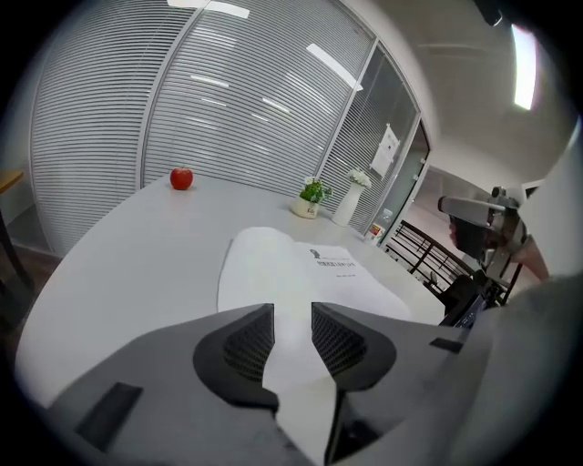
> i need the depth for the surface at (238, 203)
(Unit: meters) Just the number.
0.479
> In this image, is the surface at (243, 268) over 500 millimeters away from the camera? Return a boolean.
false
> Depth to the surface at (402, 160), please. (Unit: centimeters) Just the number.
128.9
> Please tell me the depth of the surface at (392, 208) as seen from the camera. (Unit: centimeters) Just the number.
200.1
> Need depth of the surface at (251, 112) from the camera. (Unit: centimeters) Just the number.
59.1
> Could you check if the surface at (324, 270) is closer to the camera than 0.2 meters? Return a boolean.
false
